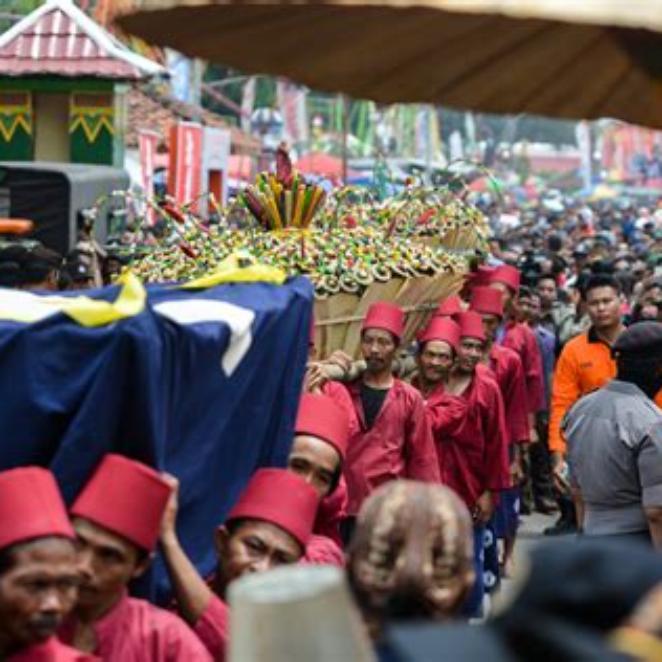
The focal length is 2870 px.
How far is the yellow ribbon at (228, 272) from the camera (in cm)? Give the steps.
Edges: (182, 284), (286, 278)
Actual size ≈ 32.5 cm
Apparent size = √((286 - 182)² + (284 - 278)²) = 104 px
Distance from the camera = focal length × actual size / apparent size = 2870 × 32.5 / 104 = 896.9 cm
